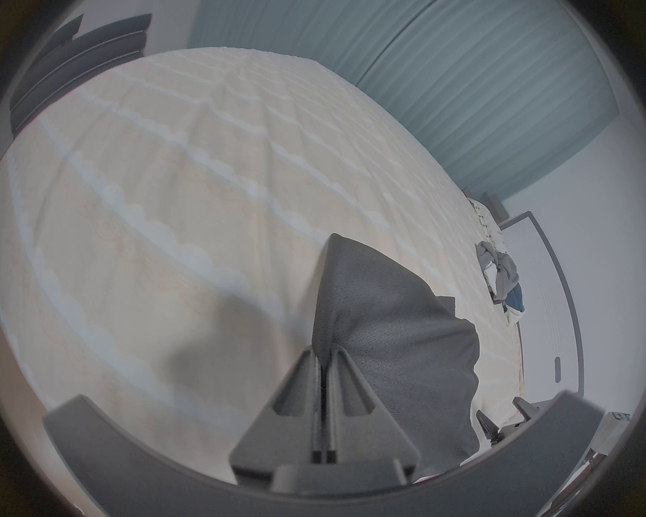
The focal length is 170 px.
1. In terms of depth, which comes first from the camera: pixel (392, 233) or pixel (260, 234)?
Pixel (260, 234).
2. Looking from the camera, how much further away is pixel (274, 136) than pixel (174, 246)?
8.9cm.
3. Which is nearest the camera out of pixel (434, 279) and pixel (416, 220)?
Pixel (434, 279).
